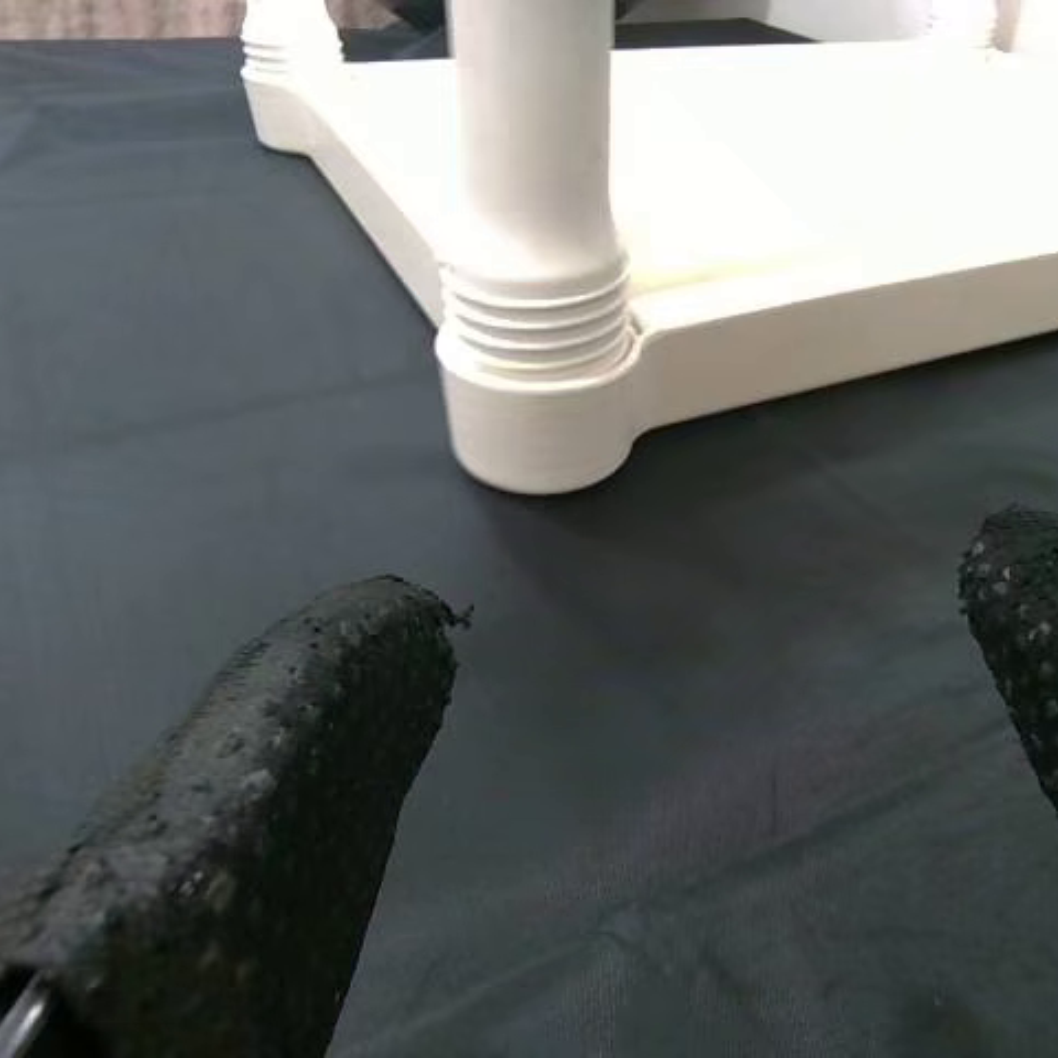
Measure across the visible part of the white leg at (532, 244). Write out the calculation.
Physical size ~ 3.8 cm
Edges: (445, 249), (619, 240)
Size in the image = sqrt((619 - 445)**2 + (249 - 240)**2) = 174 px
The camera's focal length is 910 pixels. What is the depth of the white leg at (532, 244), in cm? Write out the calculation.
Distance from the camera = focal length * physical size / size in the image = 910 * 3.8 / 174 = 19.9 cm
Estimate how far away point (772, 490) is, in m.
0.232
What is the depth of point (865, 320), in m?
0.262
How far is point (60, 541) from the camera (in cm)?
19.6
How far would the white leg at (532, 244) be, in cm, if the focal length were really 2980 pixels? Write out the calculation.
Distance from the camera = focal length * physical size / size in the image = 2980 * 3.8 / 174 = 65.1 cm
